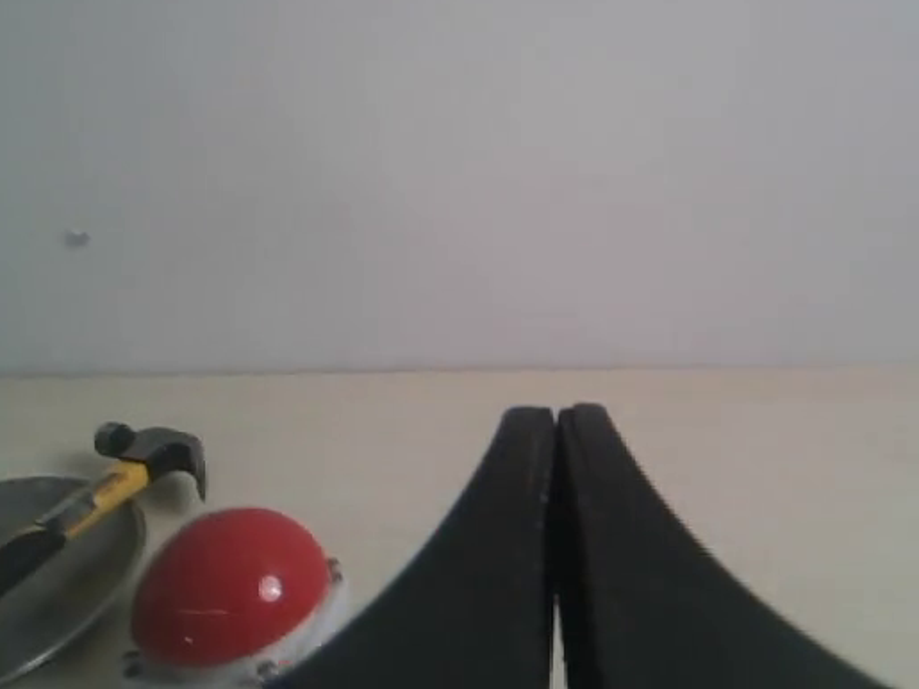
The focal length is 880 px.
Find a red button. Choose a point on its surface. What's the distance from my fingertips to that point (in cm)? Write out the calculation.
Where the fingertips would meet: pixel (558, 473), depth ≈ 12.0 cm
Red button: pixel (238, 581), depth ≈ 40.2 cm
Ahead = object depth − fingertip depth = 40.2 − 12.0 = 28.2 cm
Right of the fingertips ≈ -14.1 cm
Down from the fingertips ≈ 12.7 cm
Distance = √(ahead² + right² + down²) = √(28.2² + (-14.1)² + 12.7²) = 34.0 cm
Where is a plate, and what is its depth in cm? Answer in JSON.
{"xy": [68, 595], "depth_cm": 48.9}
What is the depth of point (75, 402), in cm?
71.0
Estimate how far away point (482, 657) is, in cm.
6.3
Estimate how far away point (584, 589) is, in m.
0.080
